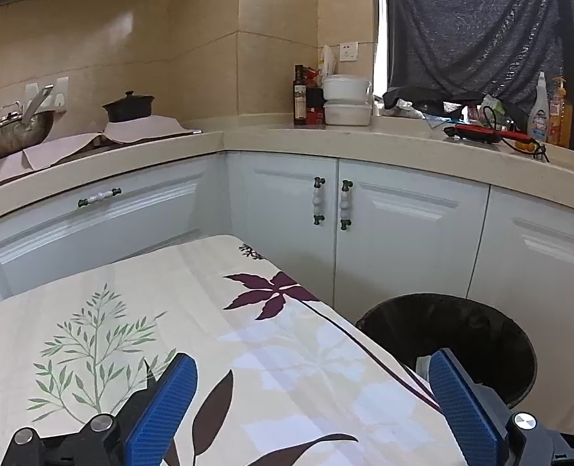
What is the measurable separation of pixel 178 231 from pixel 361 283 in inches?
21.05

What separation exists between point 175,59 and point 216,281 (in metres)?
1.207

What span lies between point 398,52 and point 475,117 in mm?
432

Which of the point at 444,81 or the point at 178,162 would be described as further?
the point at 444,81

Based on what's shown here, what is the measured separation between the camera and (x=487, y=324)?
0.427 meters

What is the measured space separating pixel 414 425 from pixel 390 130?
110.1 centimetres

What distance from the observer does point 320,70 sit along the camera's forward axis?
1.164 meters

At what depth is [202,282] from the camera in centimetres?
41.9

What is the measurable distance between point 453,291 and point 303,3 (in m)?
1.244

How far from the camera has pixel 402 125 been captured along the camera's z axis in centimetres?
107.9

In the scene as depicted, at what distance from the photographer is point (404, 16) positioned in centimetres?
101.1

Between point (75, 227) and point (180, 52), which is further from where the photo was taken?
point (180, 52)

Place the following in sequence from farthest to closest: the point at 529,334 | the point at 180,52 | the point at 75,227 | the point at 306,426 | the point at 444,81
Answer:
1. the point at 180,52
2. the point at 444,81
3. the point at 75,227
4. the point at 529,334
5. the point at 306,426

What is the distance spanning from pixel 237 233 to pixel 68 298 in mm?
672

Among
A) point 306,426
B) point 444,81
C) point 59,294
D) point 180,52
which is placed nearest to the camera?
point 306,426

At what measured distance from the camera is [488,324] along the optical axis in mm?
426

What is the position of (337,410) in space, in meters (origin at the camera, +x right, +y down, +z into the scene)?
(0.038, 0.139, 0.218)

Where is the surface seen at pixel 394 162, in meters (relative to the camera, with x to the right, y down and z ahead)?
(0.210, -0.144, 0.594)

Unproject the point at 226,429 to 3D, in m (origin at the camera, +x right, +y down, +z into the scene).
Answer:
(-0.049, 0.147, 0.204)

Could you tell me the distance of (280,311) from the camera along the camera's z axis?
0.350 metres

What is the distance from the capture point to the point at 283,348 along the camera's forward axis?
0.957ft

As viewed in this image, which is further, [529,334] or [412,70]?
[412,70]

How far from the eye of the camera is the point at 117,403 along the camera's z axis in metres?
0.221
